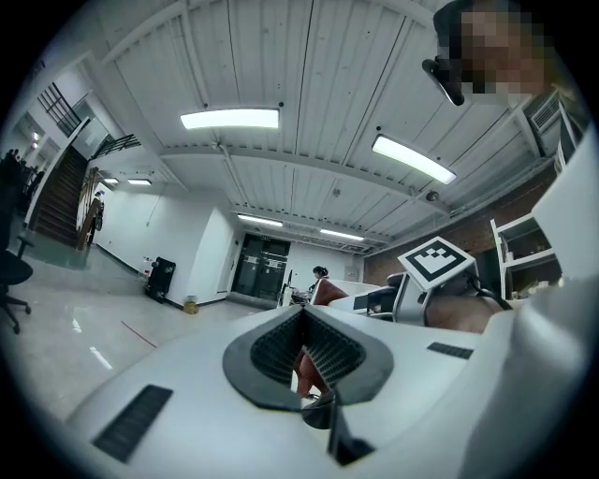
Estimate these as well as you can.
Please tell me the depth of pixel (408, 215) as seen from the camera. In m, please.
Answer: Pixel (408, 215) sits about 2.77 metres away.
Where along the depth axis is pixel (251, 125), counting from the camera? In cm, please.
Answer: It's about 118 centimetres away.
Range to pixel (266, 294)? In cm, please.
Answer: It's roughly 465 centimetres from the lens.
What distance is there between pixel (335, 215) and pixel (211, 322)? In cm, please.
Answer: My estimate is 363 centimetres.
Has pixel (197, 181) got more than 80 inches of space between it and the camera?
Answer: Yes.
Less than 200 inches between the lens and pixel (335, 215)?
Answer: Yes.
